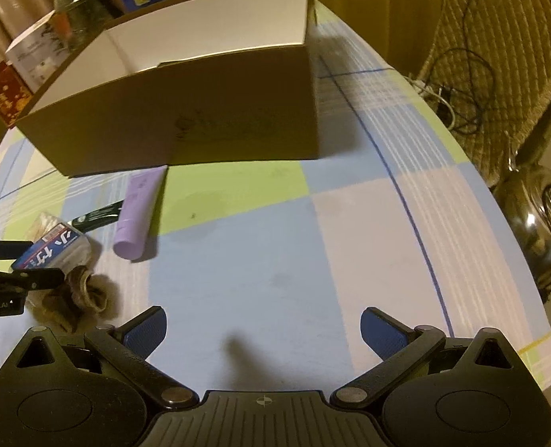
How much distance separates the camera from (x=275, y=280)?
217 mm

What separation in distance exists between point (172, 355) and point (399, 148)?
268 mm

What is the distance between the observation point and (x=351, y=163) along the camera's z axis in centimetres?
26.2

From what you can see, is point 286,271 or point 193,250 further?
point 193,250

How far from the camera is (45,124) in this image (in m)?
0.241

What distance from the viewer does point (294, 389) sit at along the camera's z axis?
174 millimetres

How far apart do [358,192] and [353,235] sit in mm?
41

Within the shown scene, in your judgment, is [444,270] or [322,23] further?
[322,23]

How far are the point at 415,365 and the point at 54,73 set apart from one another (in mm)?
473

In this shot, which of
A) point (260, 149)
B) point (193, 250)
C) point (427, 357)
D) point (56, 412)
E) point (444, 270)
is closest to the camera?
point (56, 412)

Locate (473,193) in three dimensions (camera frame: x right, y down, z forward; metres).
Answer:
(0.179, -0.029, 0.225)

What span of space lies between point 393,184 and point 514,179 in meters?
0.395

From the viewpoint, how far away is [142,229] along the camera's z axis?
9.44 inches

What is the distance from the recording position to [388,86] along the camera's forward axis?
1.034 feet

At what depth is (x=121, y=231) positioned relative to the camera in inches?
9.03

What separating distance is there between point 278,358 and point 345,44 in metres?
0.420

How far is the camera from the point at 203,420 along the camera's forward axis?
1.84 inches

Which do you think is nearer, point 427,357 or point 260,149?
point 427,357

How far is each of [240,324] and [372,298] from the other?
0.096 m

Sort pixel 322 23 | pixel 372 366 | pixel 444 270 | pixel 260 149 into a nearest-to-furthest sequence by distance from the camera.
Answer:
pixel 372 366, pixel 444 270, pixel 260 149, pixel 322 23

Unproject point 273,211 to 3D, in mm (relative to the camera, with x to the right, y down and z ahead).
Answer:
(-2, -10, 249)

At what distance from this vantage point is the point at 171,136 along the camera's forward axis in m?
0.260

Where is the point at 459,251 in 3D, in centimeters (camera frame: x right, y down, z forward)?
(14.5, 2.0, 20.1)
